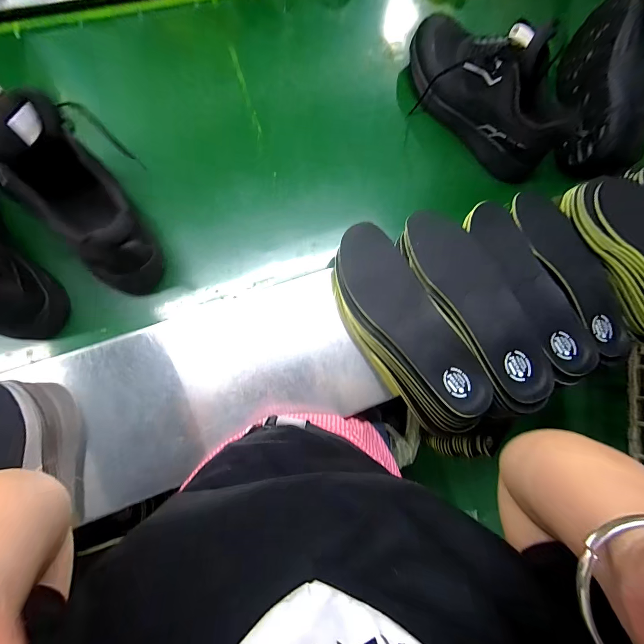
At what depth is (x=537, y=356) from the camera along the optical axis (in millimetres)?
449

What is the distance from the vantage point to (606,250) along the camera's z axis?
0.51 metres

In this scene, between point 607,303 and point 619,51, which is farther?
point 619,51

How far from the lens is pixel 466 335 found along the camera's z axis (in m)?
0.46

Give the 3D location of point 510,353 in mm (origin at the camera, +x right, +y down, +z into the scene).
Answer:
(266, 45, 451)

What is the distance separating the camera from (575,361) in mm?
467

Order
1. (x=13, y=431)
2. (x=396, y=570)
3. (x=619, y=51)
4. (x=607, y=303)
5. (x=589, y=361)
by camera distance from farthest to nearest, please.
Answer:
(x=619, y=51)
(x=607, y=303)
(x=589, y=361)
(x=13, y=431)
(x=396, y=570)

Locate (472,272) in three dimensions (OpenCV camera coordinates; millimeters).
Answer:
(236, -78, 503)

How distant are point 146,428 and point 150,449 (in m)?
0.03

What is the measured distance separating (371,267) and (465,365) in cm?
19.6

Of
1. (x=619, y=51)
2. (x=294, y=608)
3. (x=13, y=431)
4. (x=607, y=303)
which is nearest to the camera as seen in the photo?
(x=294, y=608)

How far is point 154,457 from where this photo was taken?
1.546 feet

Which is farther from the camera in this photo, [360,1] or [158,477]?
[360,1]

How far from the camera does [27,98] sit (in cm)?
36.1

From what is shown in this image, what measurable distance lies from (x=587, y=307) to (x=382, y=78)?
0.56 m

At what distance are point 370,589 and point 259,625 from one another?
0.200 ft

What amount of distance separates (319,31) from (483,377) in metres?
0.69

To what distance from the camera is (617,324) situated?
1.648 ft

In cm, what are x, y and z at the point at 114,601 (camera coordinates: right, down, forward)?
(-10.3, 13.9, 15.9)

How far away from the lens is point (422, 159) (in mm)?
614

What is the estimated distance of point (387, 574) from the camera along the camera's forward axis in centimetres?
17.8

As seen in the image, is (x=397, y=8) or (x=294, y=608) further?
(x=397, y=8)

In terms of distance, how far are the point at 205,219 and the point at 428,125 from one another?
18.20 inches
